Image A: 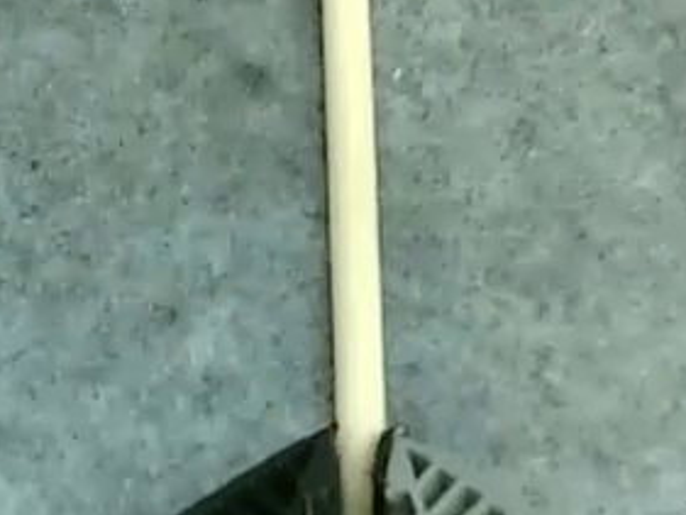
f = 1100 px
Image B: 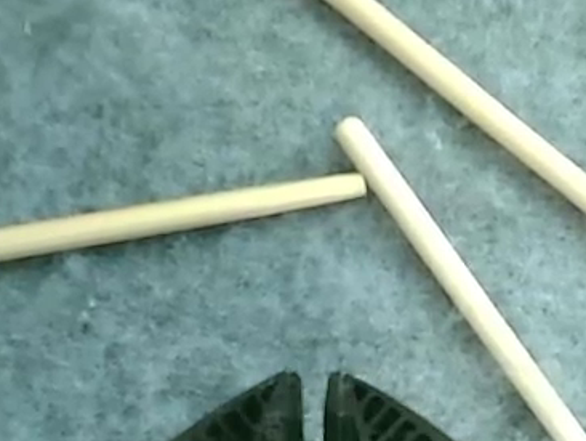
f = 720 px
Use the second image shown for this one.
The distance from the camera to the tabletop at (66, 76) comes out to 5.2 inches.
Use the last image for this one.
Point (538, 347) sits 5.4 inches from the camera.
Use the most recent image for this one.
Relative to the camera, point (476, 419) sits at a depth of 5.3 inches.
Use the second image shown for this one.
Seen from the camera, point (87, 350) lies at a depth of 5.1 inches.
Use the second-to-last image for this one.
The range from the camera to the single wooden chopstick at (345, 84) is 5.1 inches.
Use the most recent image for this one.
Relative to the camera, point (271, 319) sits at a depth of 5.2 inches.
